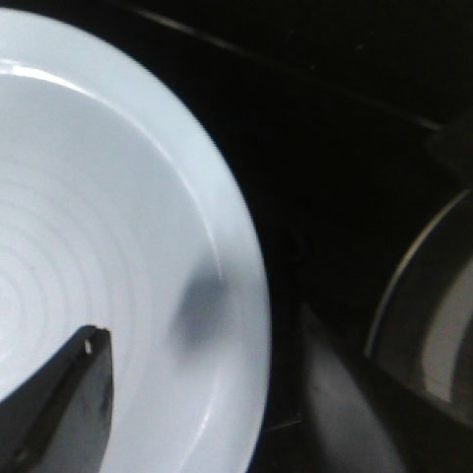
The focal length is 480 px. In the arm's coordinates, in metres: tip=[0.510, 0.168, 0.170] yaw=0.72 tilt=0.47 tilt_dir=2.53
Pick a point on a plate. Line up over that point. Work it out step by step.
Plate: pixel (58, 197)
Going straight down, the gripper lands at: (211, 347)
Error right in the picture ≈ -0.047 m
Error up in the picture ≈ 0.044 m
Picture right, in the arm's axes = (cos(yaw), sin(yaw)) = (cos(0.72), sin(0.72)) = (0.752, 0.659)
Picture up, in the arm's axes = (-sin(yaw), cos(yaw)) = (-0.659, 0.752)
Move = error right × picture right + error up × picture up = -0.047 × (0.752, 0.659) + 0.044 × (-0.659, 0.752) = (-0.064, 0.002) m
Goal = tip + move = (0.510, 0.168) + (-0.064, 0.002) = (0.446, 0.170) m
Length of the move = √((-0.064)² + 0.002²) = 0.064 m
Lined up already (within 0.02 m)? 0.064 ≥ 0.02, so no
